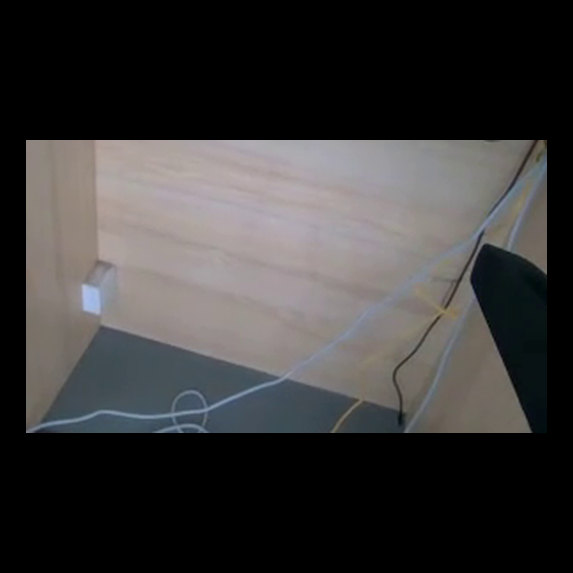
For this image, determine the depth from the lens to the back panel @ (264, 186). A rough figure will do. Approx. 1.1 m.
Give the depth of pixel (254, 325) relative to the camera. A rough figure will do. Approx. 1.3 m.
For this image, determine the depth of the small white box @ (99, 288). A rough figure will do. Approx. 1.2 m.
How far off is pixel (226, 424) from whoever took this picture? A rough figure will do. Approx. 1.2 m.
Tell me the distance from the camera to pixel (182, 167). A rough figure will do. Approx. 1.0 m.
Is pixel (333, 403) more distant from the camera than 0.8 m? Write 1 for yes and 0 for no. 1
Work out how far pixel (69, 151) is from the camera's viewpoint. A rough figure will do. Approx. 0.9 m.
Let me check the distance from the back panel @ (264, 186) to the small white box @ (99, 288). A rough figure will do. Approx. 0.4 m.
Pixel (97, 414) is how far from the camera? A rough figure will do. Approx. 1.2 m.
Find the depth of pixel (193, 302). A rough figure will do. Approx. 1.3 m.
